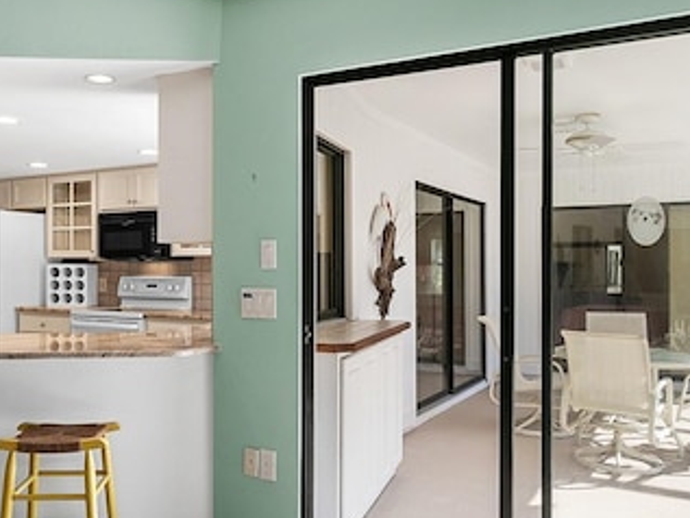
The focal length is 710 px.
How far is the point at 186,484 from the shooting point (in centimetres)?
303

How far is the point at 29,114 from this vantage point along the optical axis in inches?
148

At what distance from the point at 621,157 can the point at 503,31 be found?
0.57 metres

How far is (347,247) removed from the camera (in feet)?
13.9

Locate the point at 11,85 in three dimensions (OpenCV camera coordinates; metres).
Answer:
(-1.54, -0.80, 3.16)

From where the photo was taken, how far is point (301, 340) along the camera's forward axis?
2.88 m

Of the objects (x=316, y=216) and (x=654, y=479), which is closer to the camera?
(x=654, y=479)

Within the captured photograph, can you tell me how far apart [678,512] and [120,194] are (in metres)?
4.73

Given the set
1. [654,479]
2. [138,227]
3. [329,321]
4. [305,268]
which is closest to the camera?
[654,479]

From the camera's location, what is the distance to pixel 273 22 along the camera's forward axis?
2.92 metres

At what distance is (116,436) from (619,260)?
6.86ft

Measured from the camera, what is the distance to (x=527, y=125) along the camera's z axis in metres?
2.60

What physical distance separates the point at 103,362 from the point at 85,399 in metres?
0.18

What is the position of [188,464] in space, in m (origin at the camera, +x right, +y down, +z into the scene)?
(-0.69, 0.90, 3.03)

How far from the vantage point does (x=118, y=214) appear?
5.82 meters

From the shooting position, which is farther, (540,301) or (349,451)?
(349,451)

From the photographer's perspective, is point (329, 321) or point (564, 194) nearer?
point (564, 194)

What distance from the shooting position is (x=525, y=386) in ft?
8.50

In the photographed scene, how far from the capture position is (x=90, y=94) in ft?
11.2

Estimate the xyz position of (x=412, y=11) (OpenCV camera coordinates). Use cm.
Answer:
(23, -89, 267)

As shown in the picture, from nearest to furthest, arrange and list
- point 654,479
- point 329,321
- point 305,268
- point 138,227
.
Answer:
point 654,479
point 305,268
point 329,321
point 138,227

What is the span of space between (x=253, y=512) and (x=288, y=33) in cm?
198

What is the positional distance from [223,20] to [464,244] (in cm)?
316
